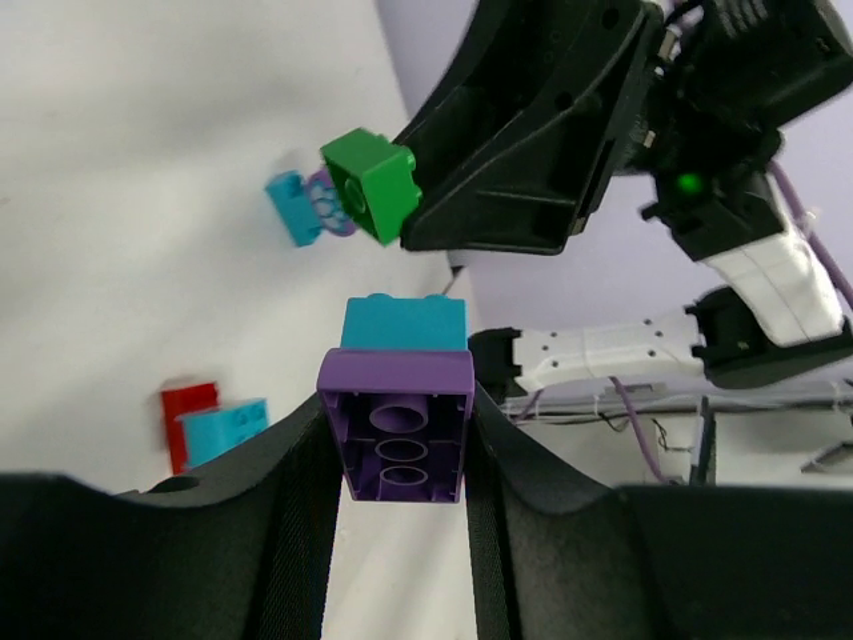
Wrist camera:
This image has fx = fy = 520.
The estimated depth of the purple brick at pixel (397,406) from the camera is 11.2 centimetres.
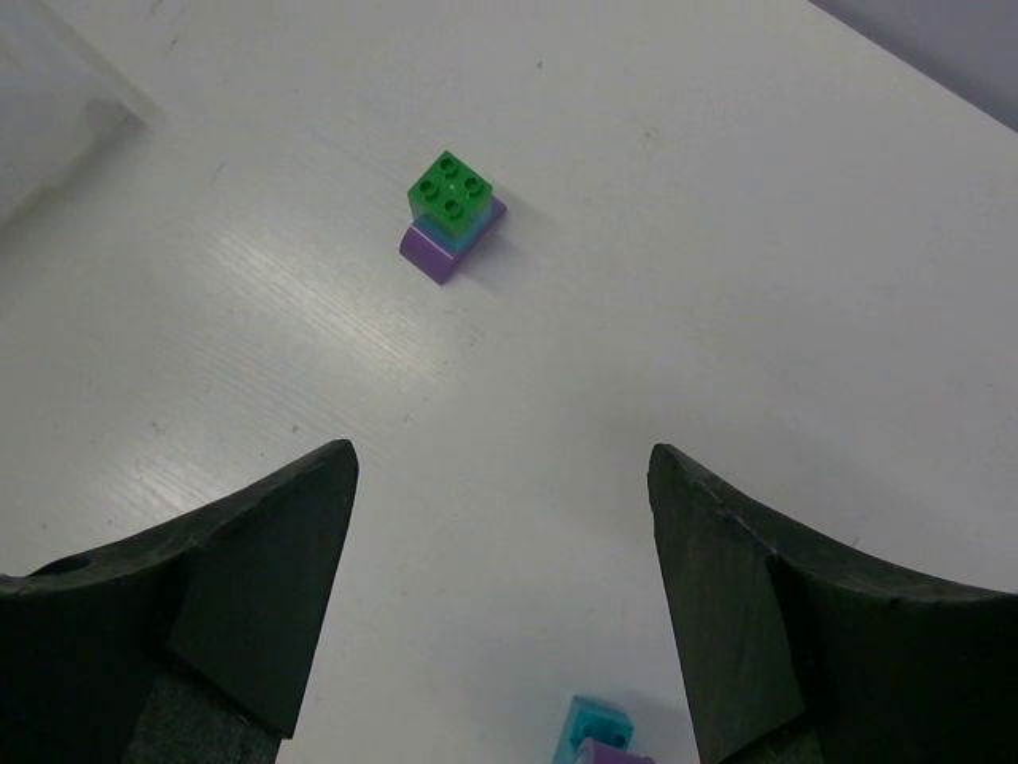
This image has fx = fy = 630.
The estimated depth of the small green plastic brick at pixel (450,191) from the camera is 31.6 centimetres.
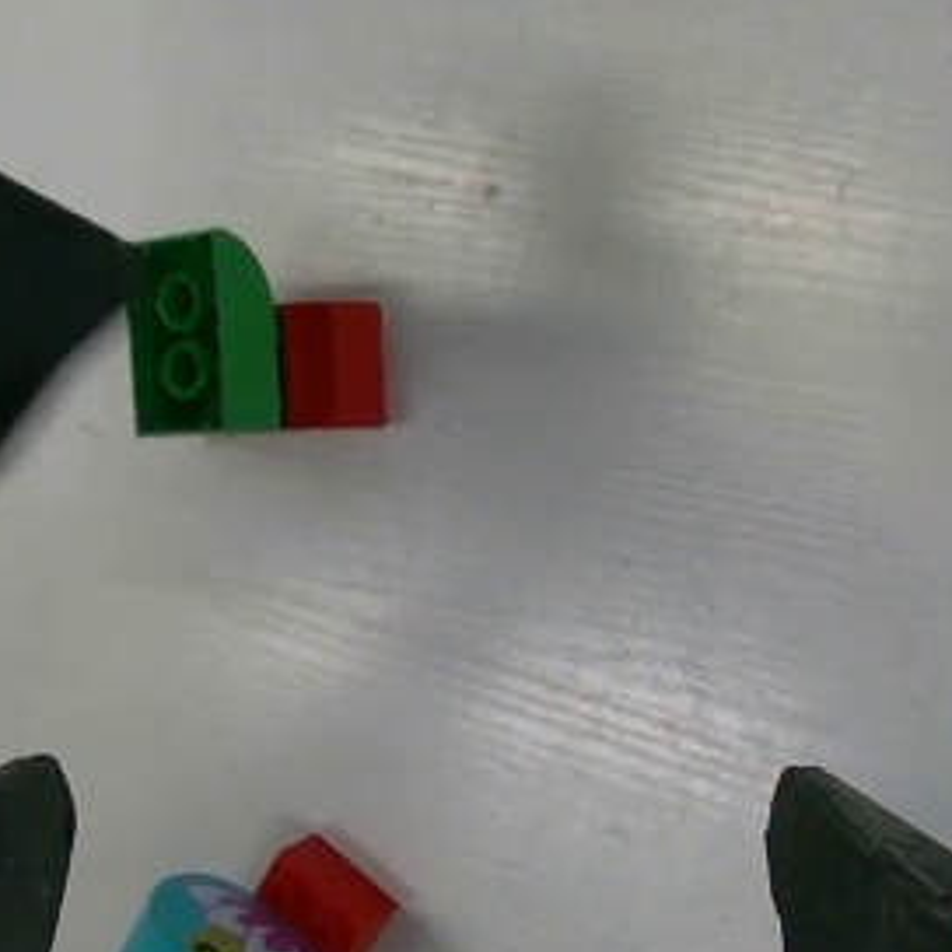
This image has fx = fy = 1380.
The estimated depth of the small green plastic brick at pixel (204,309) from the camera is 32.0 centimetres.
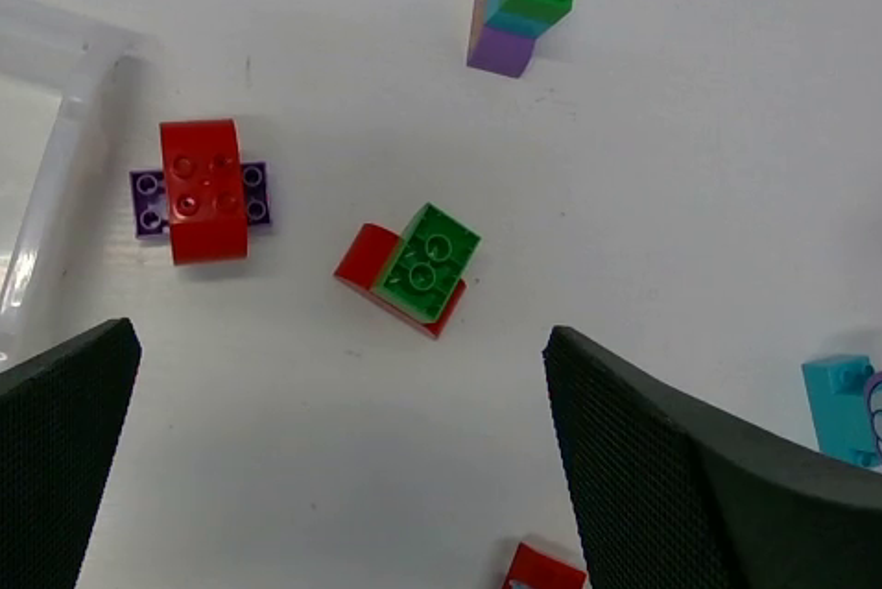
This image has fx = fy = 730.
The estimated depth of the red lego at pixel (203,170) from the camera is 30.3 centimetres.
